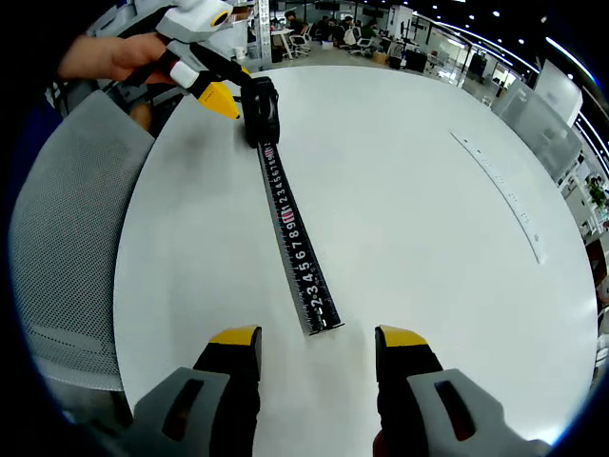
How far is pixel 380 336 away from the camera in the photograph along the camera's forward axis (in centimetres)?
8.9

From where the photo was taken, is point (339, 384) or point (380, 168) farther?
point (380, 168)

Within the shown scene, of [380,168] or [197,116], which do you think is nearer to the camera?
[380,168]

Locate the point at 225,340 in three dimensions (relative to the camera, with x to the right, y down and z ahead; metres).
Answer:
(-0.042, 0.053, 0.083)

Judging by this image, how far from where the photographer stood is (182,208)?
0.20m

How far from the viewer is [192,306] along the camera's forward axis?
14.7cm

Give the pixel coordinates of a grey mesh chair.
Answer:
(77, 239)

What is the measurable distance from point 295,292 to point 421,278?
0.11 meters

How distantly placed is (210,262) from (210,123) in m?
0.27

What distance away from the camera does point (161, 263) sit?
0.16m

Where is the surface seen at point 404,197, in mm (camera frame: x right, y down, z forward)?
(104, -40, 207)

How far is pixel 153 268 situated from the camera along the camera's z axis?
16.1cm

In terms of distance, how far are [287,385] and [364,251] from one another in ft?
0.43

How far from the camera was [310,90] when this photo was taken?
1.143ft

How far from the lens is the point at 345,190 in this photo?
0.21m

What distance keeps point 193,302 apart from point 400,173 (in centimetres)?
26.4

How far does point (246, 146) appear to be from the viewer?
248 millimetres

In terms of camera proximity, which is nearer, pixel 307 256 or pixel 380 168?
pixel 307 256
